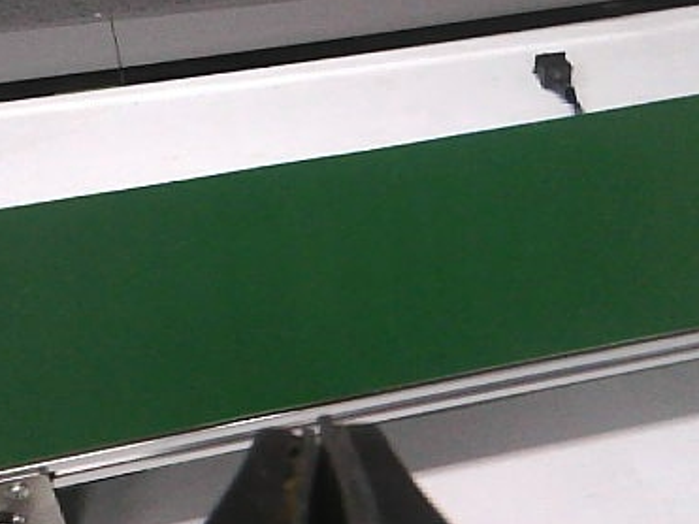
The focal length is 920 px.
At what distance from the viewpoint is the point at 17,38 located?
592 mm

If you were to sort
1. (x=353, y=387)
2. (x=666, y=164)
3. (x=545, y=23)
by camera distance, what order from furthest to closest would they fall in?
(x=545, y=23)
(x=666, y=164)
(x=353, y=387)

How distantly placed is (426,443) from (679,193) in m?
0.174

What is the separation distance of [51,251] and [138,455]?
0.118m

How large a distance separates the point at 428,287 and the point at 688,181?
0.148m

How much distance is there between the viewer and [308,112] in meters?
0.616

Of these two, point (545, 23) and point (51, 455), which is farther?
point (545, 23)

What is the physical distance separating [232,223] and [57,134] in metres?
0.209

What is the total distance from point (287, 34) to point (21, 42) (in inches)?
6.91

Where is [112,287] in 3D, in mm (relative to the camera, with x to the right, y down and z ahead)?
(-109, 12, 419)

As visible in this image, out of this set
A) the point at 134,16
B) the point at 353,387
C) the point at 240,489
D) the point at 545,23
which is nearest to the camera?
the point at 240,489

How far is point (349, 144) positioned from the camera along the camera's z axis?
0.594 metres

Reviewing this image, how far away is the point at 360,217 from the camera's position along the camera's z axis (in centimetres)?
45.0

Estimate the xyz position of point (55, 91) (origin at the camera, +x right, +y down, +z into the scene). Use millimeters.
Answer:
(-202, -117, 632)

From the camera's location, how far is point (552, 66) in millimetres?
632

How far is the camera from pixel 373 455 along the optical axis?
108mm

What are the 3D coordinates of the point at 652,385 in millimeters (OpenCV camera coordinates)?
(151, 62, 470)

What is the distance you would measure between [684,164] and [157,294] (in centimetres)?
27.0

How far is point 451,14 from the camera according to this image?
658mm

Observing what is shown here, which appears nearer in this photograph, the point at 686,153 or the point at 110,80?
the point at 686,153

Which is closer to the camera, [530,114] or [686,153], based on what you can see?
[686,153]

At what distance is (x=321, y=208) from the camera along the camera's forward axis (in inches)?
17.91

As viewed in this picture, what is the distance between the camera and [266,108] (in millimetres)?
617
